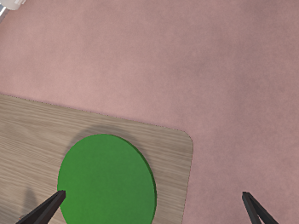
<question>How far from the camera would you say the coaster at pixel <107, 192> is?</question>
<answer>20.8 centimetres.</answer>
<question>Which of the spot at <118, 203> and the spot at <48, 5> is at the greater distance from the camera?</question>
<answer>The spot at <48, 5>.</answer>
<question>How far away from the viewer does the spot at <287, 19> sit?</question>
<answer>14.9 centimetres.</answer>
<question>How much distance separates the camera from the spot at <145, 179>?</question>
<answer>19.2 centimetres.</answer>
<question>What distance is there between the coaster at pixel <107, 192> and the spot at <145, 179>?</question>
<answer>3.8 centimetres.</answer>
<question>Let me know the depth of the spot at <193, 156>.</question>
<answer>17.9 centimetres.</answer>
<question>Could you work out the distance between the spot at <287, 19> and the spot at <48, 5>?</question>
<answer>21.4 centimetres.</answer>
<question>How far does the spot at <116, 214> lie from the point of view of this shot?</question>
<answer>20.4 centimetres.</answer>
